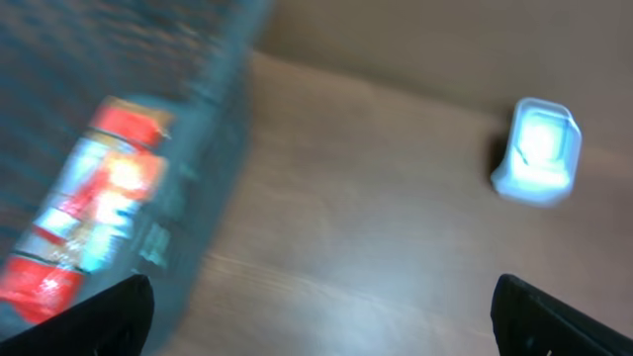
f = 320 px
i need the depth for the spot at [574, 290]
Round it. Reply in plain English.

The distance from the camera to the spot at [574, 290] comes out to 47 cm.

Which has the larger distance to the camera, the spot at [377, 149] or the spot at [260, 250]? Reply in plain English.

Of the spot at [377, 149] and the spot at [260, 250], the one farther from the camera is the spot at [377, 149].

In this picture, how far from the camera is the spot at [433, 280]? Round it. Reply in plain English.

From the lens, the spot at [433, 280] is about 46 cm away.

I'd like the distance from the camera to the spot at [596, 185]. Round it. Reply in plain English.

The spot at [596, 185] has a depth from the camera of 55 cm.

